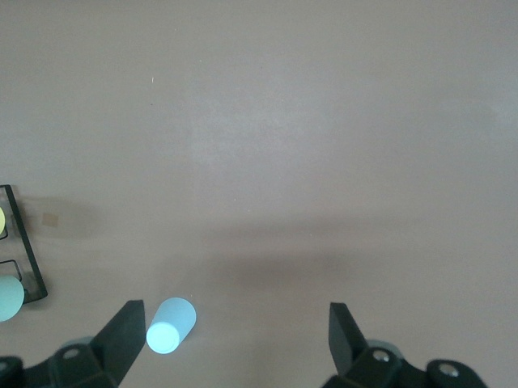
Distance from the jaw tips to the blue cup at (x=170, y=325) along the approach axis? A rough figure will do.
The blue cup at (x=170, y=325) is 34cm ahead.

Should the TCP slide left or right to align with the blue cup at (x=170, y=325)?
I'm going with left.

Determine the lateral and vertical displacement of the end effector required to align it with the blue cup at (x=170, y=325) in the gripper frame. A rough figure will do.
Shift 14cm left and 20cm down.

